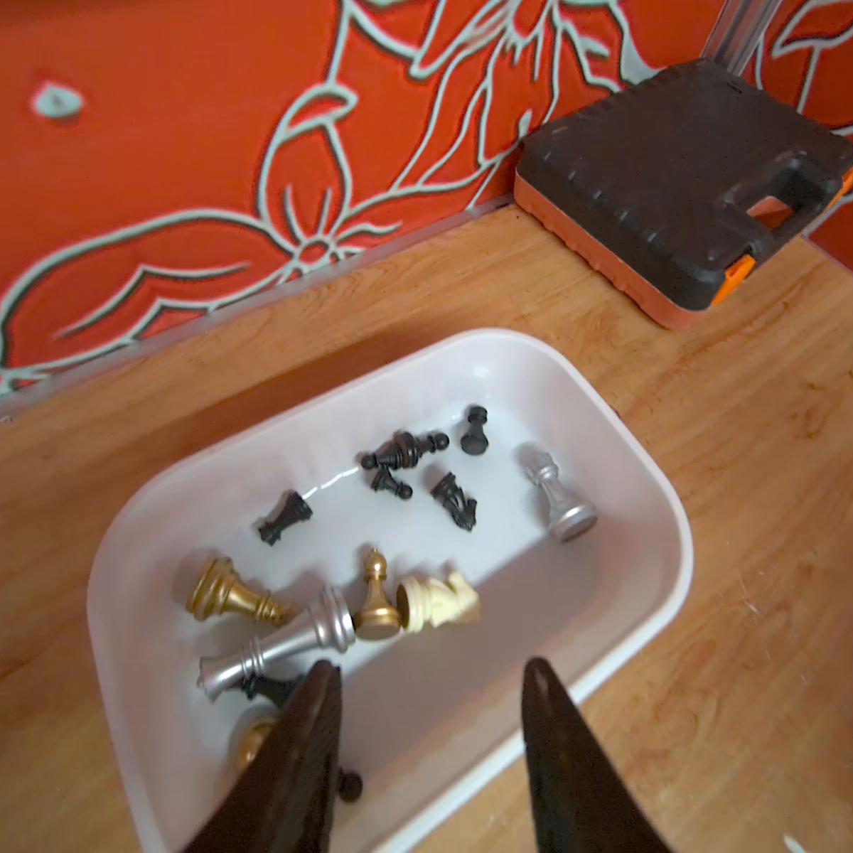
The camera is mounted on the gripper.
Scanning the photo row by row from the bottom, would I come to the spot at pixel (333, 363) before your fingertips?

No

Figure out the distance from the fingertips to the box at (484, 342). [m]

Roughly 0.197 m

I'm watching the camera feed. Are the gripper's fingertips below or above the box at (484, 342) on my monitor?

Below

